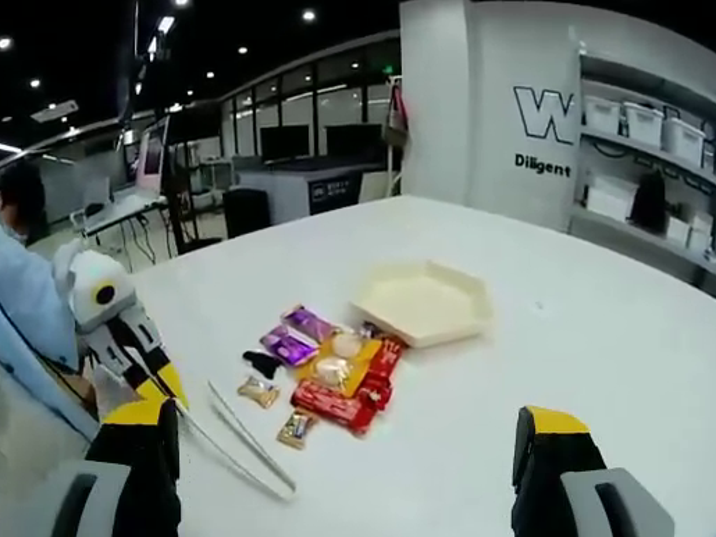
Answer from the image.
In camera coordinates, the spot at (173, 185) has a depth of 83.5 cm.
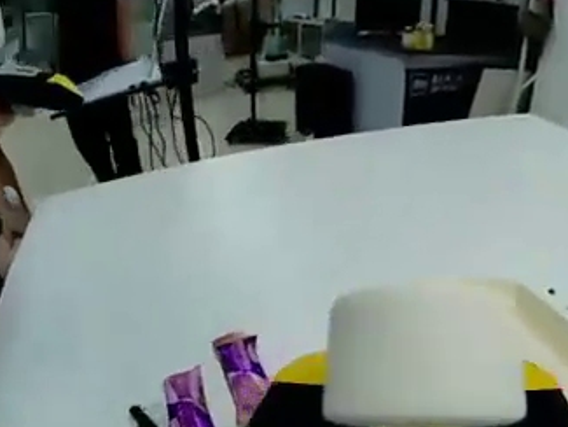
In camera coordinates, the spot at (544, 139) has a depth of 67.0 cm.
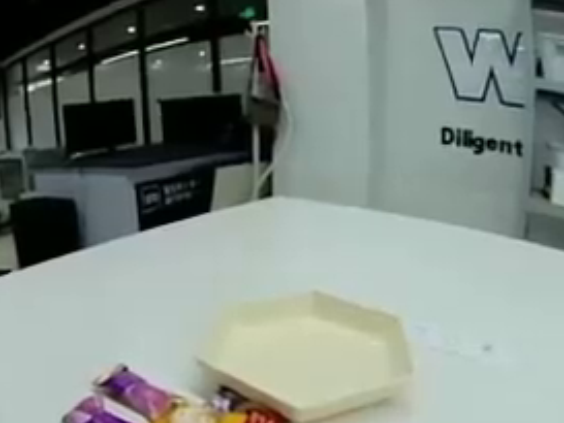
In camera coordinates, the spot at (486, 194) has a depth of 247.0 cm.
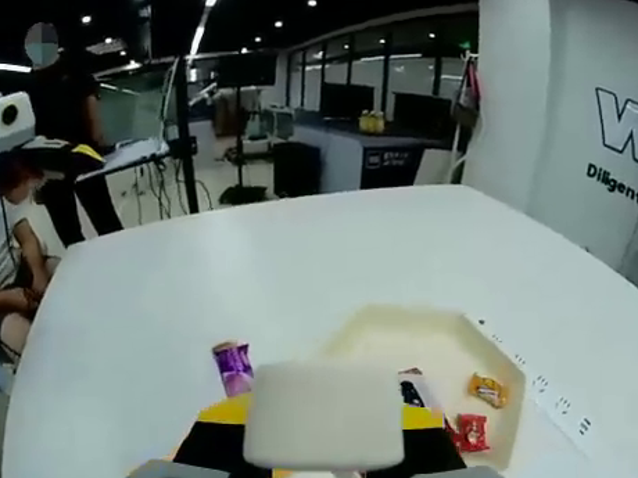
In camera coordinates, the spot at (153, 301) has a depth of 34.9 cm.
